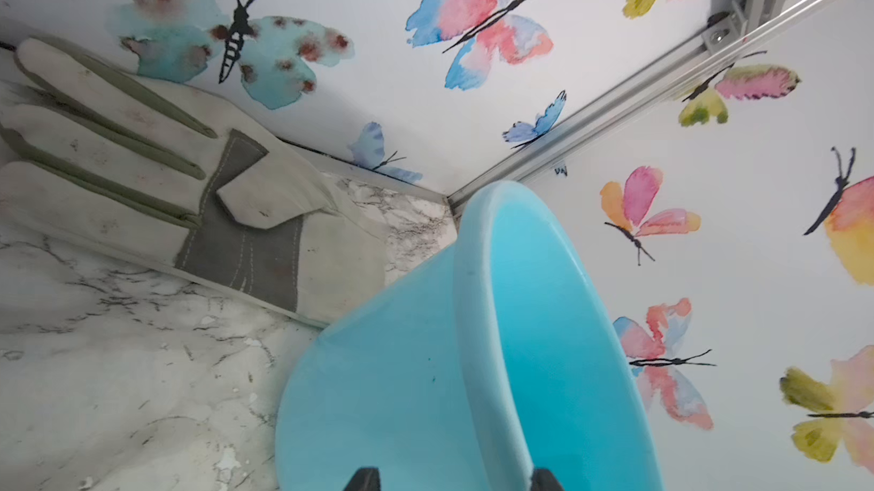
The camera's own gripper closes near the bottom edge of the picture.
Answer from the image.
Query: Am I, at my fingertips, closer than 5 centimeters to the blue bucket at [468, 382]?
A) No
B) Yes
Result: B
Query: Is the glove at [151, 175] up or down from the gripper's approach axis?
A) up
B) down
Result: A
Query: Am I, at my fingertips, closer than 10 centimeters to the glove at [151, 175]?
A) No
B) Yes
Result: A
